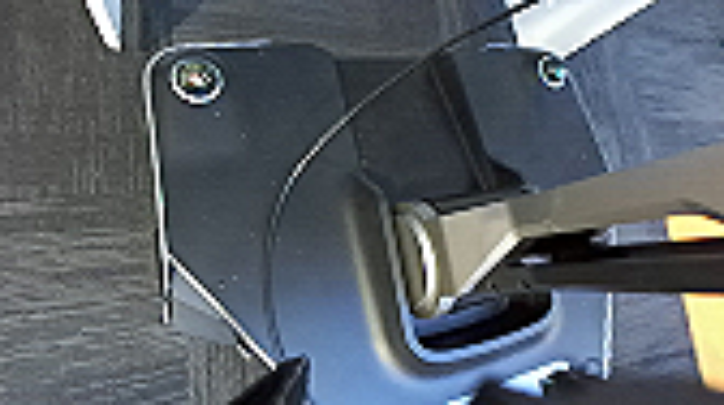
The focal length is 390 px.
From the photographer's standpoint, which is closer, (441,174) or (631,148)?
(441,174)

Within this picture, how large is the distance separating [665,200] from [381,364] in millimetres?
299

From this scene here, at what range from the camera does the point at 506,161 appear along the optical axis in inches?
21.82

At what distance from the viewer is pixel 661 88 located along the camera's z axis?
118.1cm

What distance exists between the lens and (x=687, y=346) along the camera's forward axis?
1053 millimetres

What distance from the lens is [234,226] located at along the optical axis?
408 mm

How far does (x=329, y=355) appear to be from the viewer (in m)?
0.398

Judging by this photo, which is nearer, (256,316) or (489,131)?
(256,316)

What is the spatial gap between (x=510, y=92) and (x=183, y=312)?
552 millimetres

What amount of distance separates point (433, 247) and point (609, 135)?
97.9cm

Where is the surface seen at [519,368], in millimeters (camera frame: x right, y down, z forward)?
(195, 186, 461)

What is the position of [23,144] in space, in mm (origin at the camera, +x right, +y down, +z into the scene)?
(-517, -107, 595)

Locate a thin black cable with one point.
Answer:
(325, 135)

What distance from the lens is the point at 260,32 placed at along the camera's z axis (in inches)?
30.14

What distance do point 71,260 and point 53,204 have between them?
0.092 metres

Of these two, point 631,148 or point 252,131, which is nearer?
point 252,131

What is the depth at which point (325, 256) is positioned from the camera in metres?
0.426

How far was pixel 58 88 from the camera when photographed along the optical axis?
0.623 metres
